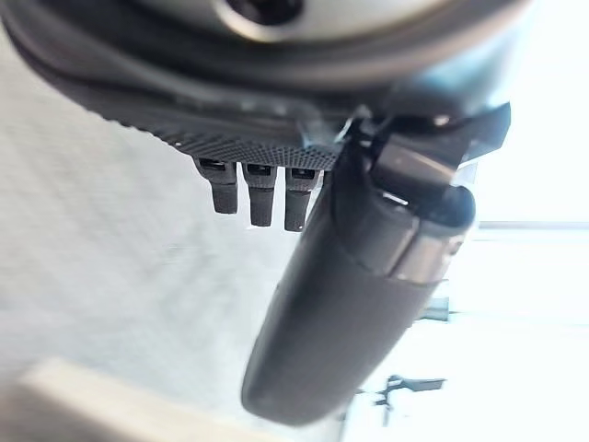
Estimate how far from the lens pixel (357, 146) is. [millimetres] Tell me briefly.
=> 61 mm from the camera.
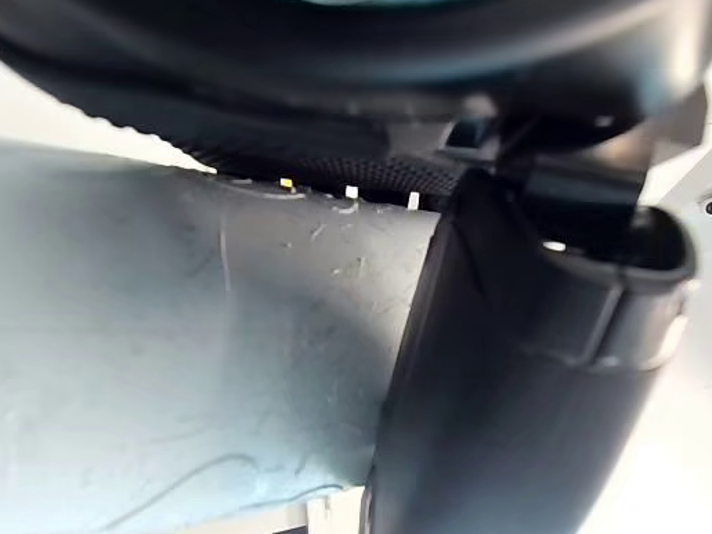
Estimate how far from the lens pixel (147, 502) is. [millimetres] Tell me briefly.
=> 72 mm from the camera.
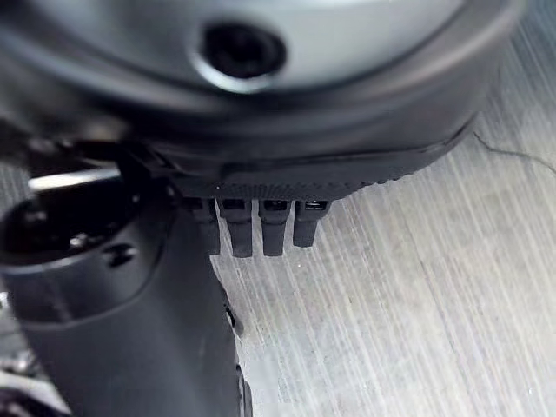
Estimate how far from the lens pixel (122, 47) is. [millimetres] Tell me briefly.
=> 37 mm from the camera.
